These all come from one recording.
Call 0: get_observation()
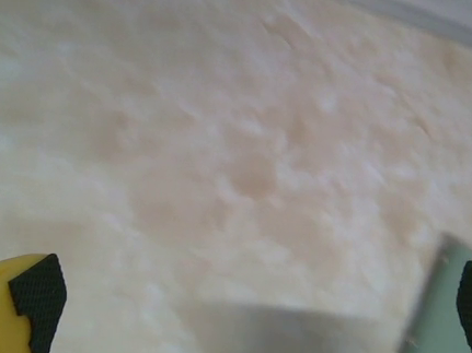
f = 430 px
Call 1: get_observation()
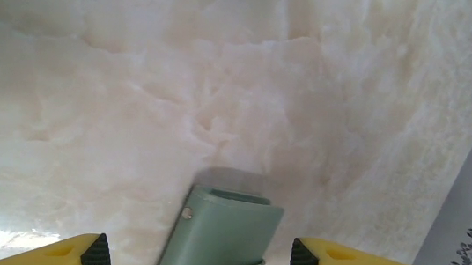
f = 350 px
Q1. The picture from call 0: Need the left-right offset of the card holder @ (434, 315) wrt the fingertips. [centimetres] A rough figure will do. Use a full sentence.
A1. I need to move sideways to line up with the card holder @ (434, 315), and the move is 14 cm to the right.

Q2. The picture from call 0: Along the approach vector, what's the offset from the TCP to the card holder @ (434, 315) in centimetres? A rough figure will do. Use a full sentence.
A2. The approach depth from the fingertips to the card holder @ (434, 315) is about 17 cm.

